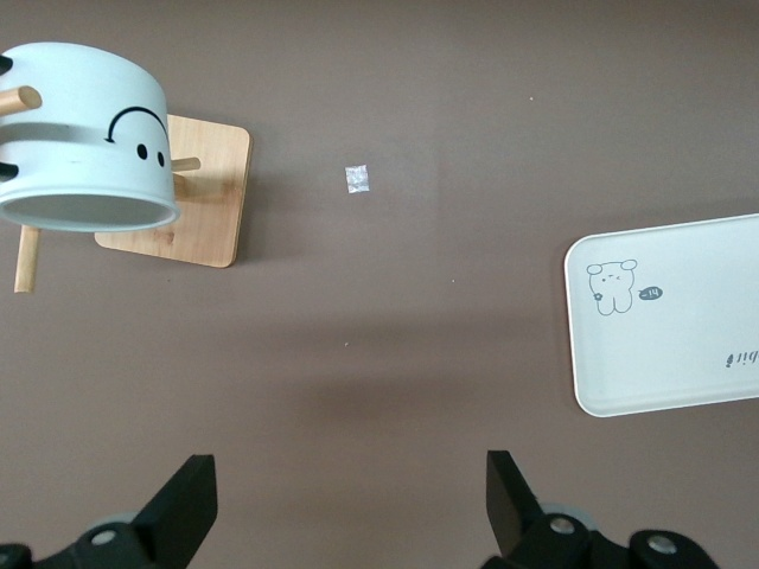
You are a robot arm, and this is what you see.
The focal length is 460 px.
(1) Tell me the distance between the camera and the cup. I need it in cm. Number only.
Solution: 24.0
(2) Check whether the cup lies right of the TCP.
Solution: no
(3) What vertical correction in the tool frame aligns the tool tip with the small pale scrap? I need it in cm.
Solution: up: 15.7
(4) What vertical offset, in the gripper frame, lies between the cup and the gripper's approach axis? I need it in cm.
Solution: up: 13.3
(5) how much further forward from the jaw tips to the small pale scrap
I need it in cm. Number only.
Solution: 37.8
